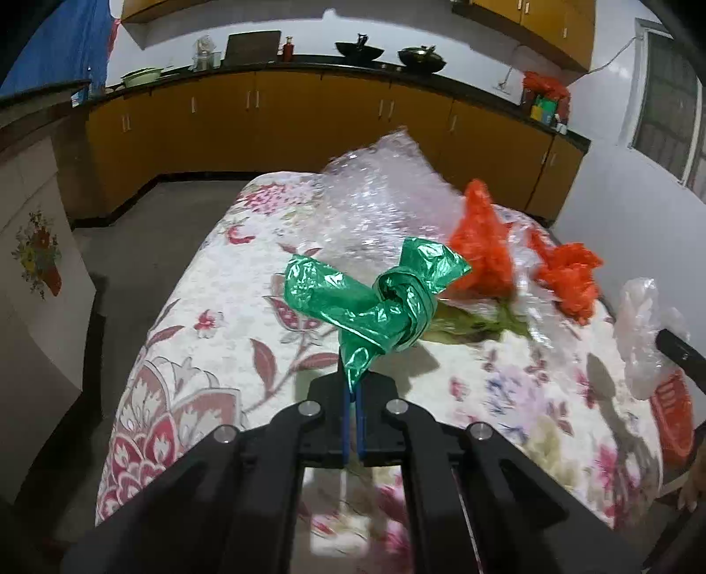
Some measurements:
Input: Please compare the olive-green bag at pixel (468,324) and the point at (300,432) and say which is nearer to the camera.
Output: the point at (300,432)
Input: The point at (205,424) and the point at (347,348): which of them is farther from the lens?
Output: the point at (205,424)
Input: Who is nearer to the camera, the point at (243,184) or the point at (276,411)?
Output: the point at (276,411)
